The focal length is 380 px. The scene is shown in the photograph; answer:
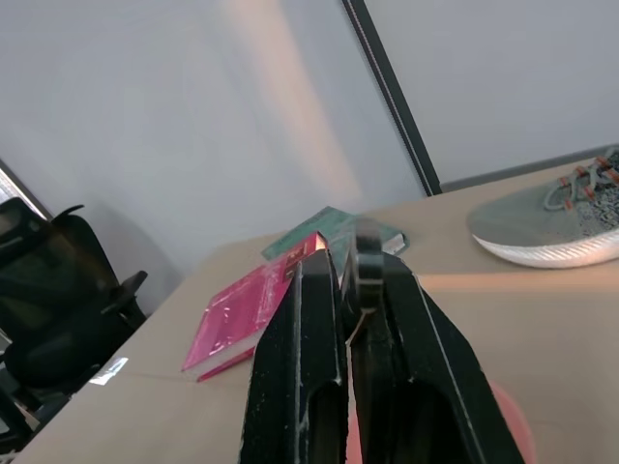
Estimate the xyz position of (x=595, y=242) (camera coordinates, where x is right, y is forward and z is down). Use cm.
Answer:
(26.9, 35.2, 0.9)

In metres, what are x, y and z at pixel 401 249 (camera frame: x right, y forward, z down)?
(0.134, 0.541, 0.024)

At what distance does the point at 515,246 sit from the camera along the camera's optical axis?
15.76 inches

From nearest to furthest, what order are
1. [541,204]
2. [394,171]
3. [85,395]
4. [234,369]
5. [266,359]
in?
1. [266,359]
2. [541,204]
3. [234,369]
4. [85,395]
5. [394,171]

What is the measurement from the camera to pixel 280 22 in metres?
0.800

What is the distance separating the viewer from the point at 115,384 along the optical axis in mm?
659

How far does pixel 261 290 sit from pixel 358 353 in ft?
1.616

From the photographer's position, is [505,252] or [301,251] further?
[301,251]

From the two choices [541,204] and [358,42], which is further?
[358,42]

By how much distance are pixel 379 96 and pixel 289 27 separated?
241mm

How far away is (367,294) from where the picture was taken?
6.5 centimetres

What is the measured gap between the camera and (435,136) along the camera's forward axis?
2.512ft

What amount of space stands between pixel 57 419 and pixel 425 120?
2.902 ft

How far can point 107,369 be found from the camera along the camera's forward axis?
2.383ft

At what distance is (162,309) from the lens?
32.73 inches

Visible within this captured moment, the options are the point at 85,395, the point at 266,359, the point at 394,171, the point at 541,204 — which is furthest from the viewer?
the point at 394,171

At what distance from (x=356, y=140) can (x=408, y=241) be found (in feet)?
1.253

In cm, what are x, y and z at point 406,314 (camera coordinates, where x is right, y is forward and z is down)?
(1.7, 6.7, 1.4)

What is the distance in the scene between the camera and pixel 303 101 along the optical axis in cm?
86.5

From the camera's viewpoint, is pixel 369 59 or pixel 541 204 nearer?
pixel 541 204

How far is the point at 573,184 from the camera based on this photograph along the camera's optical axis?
38.5 cm

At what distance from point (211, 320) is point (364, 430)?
22.15 inches
